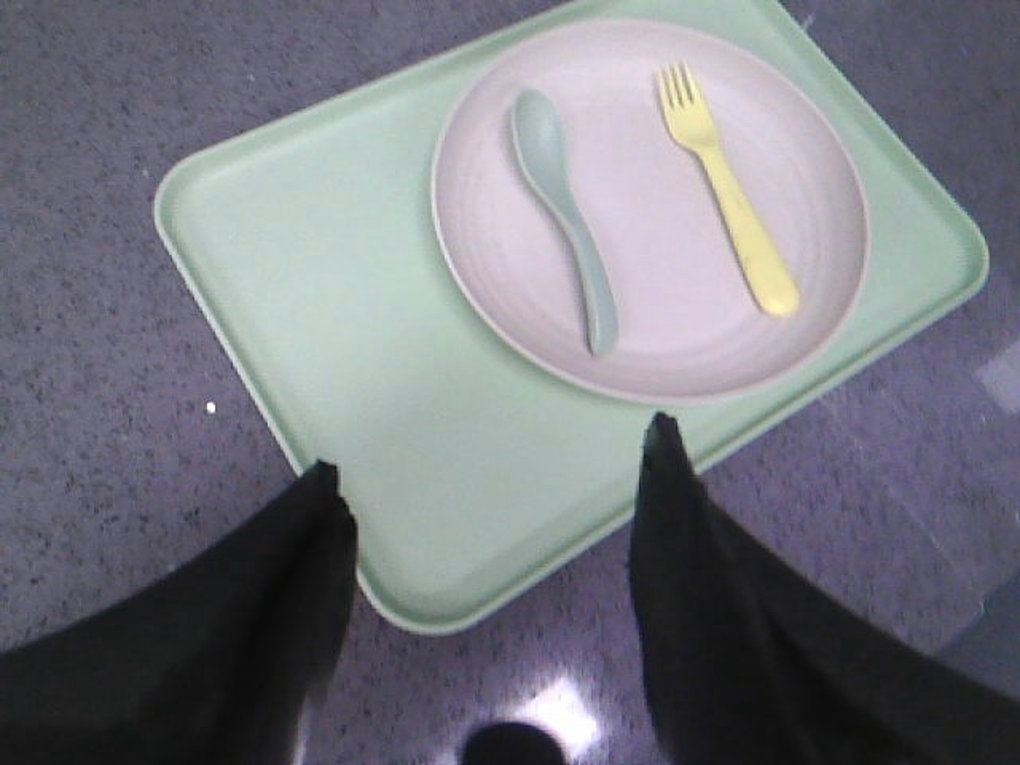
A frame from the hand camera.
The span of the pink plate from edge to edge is 22.4 cm.
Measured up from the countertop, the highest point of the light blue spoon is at 1.5 cm.
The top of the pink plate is 2.4 cm above the countertop.
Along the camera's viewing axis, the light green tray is 38.9 cm out.
